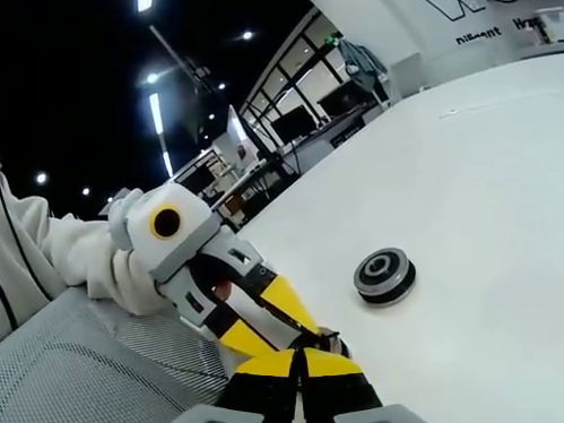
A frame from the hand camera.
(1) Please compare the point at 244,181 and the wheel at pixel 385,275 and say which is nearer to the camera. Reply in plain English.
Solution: Closer: the wheel at pixel 385,275
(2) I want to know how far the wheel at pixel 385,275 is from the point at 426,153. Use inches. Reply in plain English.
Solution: About 10.1 inches apart.
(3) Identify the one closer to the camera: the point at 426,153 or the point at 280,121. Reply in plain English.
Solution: The point at 426,153 is nearer the lens.
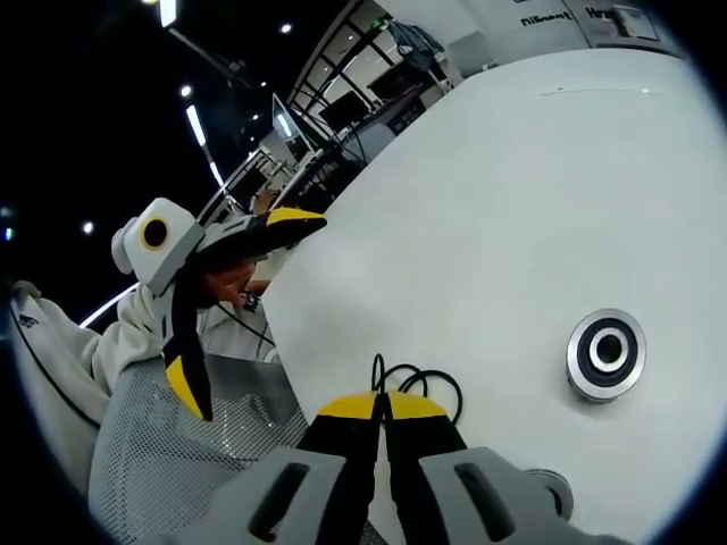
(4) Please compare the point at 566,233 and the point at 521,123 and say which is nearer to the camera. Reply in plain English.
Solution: Closer: the point at 566,233
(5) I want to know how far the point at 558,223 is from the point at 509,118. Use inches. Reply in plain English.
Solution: About 10.2 inches apart.
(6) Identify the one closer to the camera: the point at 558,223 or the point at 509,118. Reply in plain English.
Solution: The point at 558,223 is nearer the lens.
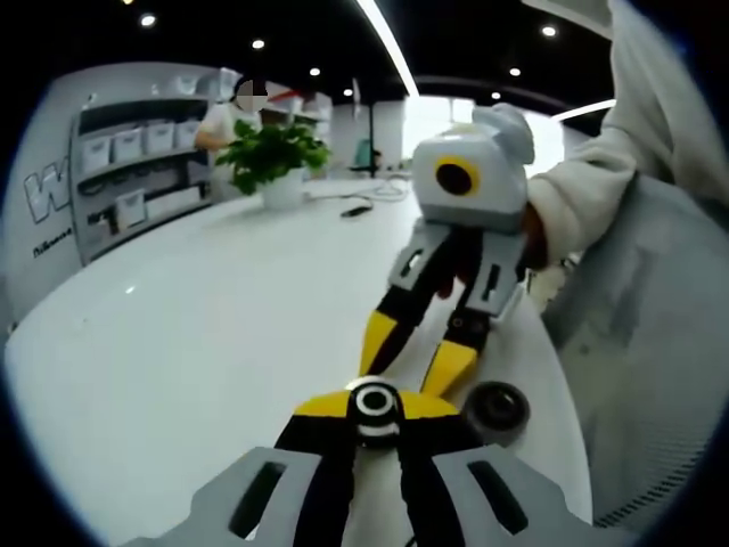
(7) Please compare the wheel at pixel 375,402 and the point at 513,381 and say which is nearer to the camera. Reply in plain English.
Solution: Closer: the wheel at pixel 375,402
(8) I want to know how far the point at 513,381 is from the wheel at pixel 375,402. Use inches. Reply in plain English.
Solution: About 4.2 inches apart.
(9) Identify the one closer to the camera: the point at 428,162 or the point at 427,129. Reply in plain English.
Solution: The point at 428,162 is nearer the lens.
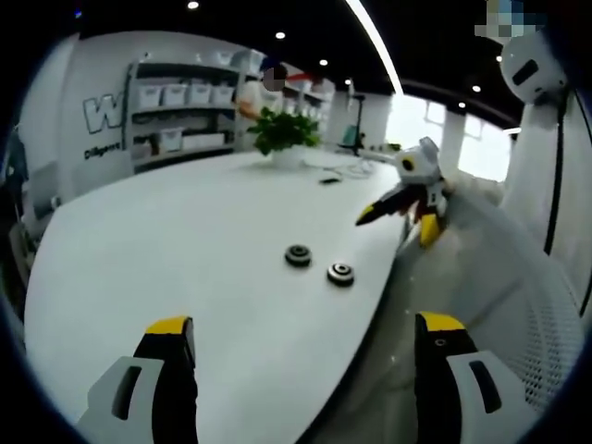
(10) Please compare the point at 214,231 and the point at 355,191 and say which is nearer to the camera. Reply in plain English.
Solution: Closer: the point at 214,231
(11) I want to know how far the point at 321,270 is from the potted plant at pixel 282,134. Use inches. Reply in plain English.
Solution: About 28.4 inches apart.
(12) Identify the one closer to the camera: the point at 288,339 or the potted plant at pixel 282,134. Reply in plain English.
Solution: The point at 288,339 is nearer the lens.
